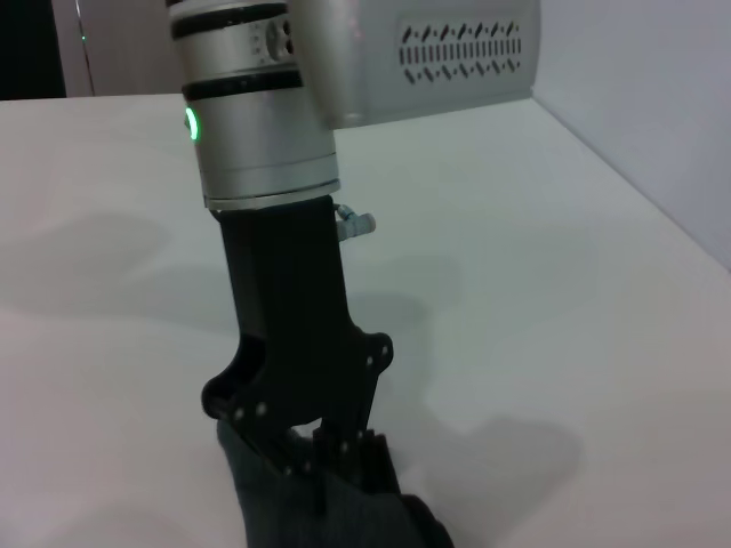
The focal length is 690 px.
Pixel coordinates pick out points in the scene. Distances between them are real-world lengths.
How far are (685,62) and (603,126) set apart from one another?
0.116 m

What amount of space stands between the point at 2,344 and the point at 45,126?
0.303 meters

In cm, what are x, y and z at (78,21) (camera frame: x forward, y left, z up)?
(167.7, 70.8, 61.3)

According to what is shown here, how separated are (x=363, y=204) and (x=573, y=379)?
9.30 inches

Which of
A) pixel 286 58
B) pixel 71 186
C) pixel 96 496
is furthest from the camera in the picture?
pixel 71 186

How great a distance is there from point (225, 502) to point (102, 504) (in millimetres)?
61

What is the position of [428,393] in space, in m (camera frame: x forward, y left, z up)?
(0.426, -0.034, -0.072)

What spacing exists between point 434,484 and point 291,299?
168 millimetres

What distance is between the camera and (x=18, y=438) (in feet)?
1.240

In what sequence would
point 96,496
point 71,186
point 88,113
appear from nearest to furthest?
point 96,496, point 71,186, point 88,113

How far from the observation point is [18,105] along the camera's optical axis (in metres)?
0.691

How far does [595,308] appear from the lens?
503 mm

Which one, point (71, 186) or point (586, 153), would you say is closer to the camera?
point (71, 186)

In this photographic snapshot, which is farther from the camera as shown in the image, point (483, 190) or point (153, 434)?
point (483, 190)

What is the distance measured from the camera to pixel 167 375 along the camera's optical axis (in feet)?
1.390

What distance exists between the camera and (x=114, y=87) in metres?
1.789

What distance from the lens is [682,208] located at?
58.9 centimetres

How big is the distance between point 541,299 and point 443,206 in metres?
0.135

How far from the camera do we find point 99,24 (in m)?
1.678

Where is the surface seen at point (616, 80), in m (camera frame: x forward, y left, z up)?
(0.653, -0.227, 0.183)

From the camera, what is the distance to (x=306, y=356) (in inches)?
10.56

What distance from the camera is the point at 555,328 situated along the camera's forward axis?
48.3cm

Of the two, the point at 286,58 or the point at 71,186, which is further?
the point at 71,186
